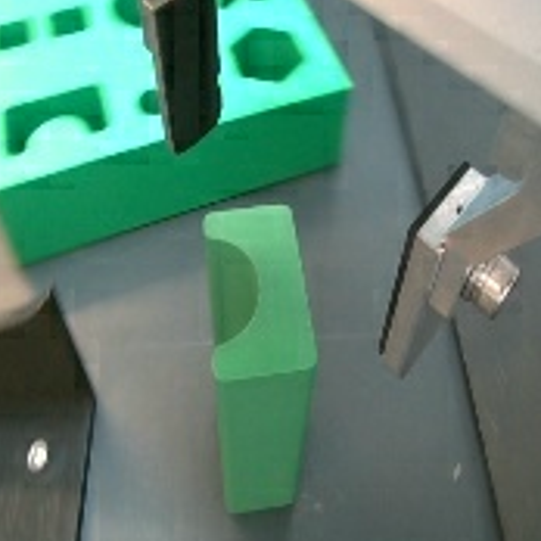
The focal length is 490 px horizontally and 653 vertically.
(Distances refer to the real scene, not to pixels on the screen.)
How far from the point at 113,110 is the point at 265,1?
0.453 ft

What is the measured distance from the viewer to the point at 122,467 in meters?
0.246

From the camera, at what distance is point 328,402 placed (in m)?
0.268

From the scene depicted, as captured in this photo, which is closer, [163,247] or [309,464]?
[309,464]

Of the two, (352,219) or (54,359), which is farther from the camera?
(352,219)

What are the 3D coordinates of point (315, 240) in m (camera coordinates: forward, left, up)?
(0.326, -0.030, 0.014)

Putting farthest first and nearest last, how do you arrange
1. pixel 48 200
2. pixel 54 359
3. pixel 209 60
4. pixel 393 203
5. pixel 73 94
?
pixel 393 203
pixel 73 94
pixel 48 200
pixel 54 359
pixel 209 60

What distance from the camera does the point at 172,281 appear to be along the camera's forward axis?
306 millimetres

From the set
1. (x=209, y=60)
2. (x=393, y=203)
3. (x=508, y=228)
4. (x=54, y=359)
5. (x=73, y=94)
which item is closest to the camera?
(x=508, y=228)

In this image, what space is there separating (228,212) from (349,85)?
0.538 ft

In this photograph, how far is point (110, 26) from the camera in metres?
0.352

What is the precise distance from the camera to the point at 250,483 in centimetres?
21.4

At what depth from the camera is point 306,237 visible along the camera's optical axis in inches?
12.89

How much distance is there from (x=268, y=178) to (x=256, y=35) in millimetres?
81

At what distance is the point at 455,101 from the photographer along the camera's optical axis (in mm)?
345

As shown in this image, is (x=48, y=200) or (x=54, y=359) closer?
(x=54, y=359)

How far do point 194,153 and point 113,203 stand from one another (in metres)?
0.056

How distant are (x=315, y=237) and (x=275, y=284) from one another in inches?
5.99

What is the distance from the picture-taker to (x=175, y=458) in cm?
24.9

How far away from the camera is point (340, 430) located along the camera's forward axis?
260mm

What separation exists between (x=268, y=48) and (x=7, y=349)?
239mm

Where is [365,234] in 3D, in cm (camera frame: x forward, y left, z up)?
(33.0, -6.4, 1.8)

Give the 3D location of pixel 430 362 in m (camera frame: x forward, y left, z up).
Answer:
(0.282, -0.094, -0.040)
